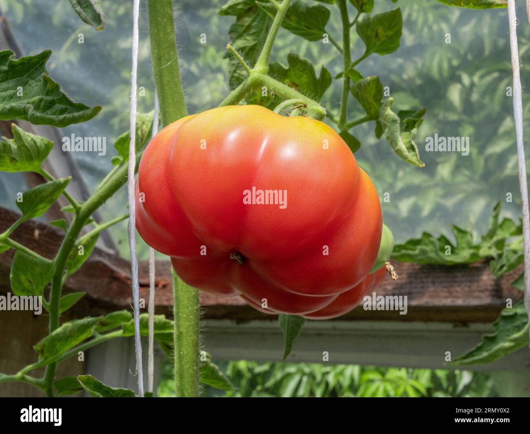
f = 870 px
**Is the green tomato stem located at <66, 254> further away from the camera than the large red tomato located at <259, 207>?**
Yes

**distance camera the green tomato leaf located at <401, 132>
(in m) Round it. Answer in a sentence.**
The estimated depth of the green tomato leaf located at <401, 132> from the camera is 0.45 m.

**The thick green vine stem located at <186, 338> is less than 0.26 m from camera, true?**
No

**Length of the straight line joining the thick green vine stem located at <186, 338> and the large red tomato located at <259, 207> in m? Round it. Answer in a sentence.**
The real-world distance between the thick green vine stem located at <186, 338> and the large red tomato located at <259, 207> is approximately 0.12 m.

**Work out how far point <472, 280> is from the camera's viewpoint. (in m) Round it. Answer in a sentence.**
In camera coordinates, point <472, 280> has a depth of 0.71 m.

**Please report the distance between the lens and point <422, 28>. (in m) Round it. Answer in a sentence.**
The distance from the camera to point <422, 28> is 0.79 m.

